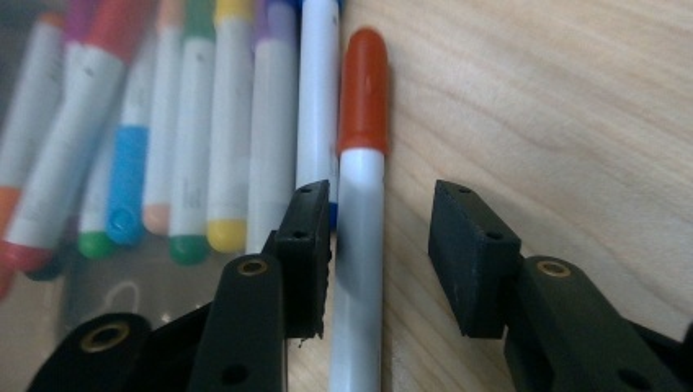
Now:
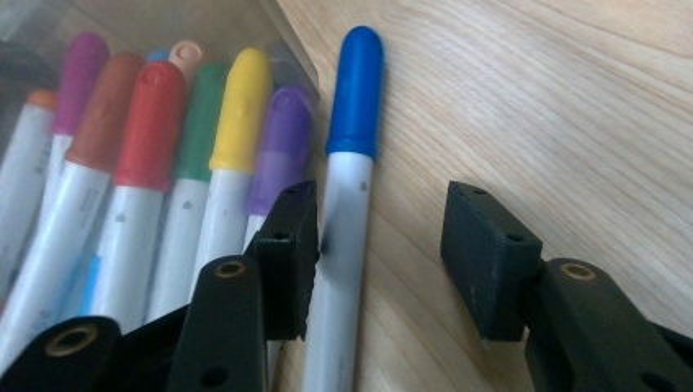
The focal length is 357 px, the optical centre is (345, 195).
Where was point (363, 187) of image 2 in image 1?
[331, 21]
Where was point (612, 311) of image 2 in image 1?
on the gripper
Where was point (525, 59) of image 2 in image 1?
out of view
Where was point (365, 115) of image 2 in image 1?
moved
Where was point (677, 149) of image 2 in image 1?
out of view
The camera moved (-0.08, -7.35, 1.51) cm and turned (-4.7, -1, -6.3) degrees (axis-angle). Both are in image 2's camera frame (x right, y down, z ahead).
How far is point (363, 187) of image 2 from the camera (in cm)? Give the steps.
In image 1: (331, 21)
Lens distortion: small
Without the rotation = (331, 21) rotated by (4.7, 1, 6.3) degrees = (358, -17)
Disparity in y = -17 − 187 = -204 px
Pixels from centre = -17 − 195 = -212 px
Depth = (focal length × move down − pixels from centre × move ahead) ÷ disparity = (357 × (-7.35) − (-212) × 1.51) ÷ (-204) = (-2623.95 − (-320.12)) ÷ (-204) = -2303.83 ÷ (-204) = 11.3 cm
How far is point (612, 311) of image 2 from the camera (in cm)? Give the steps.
In image 1: it moves with the camera, so can't triangulate
Estimated depth ≈ 5.6 cm
